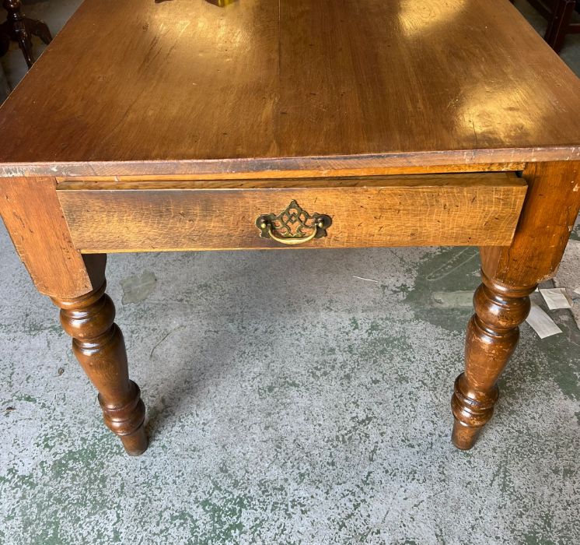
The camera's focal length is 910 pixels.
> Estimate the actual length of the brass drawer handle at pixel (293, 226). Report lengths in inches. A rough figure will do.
It comes to about 5 in.
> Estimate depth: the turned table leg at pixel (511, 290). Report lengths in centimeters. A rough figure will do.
Somewhere near 156 cm.
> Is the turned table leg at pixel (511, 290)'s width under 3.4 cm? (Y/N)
N
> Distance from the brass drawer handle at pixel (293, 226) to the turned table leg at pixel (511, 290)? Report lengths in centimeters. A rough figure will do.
40 cm
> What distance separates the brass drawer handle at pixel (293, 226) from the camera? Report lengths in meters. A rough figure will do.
It's 1.46 m away.
